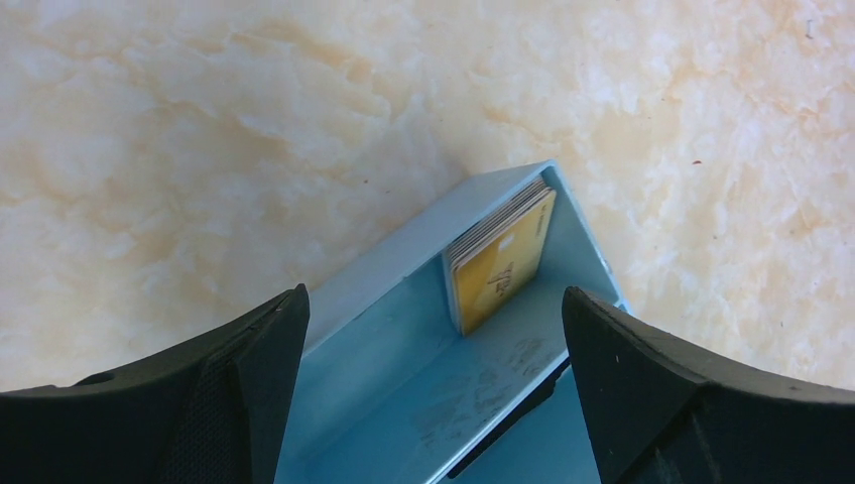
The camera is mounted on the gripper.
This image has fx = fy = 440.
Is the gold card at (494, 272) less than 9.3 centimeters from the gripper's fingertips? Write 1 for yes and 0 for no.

1

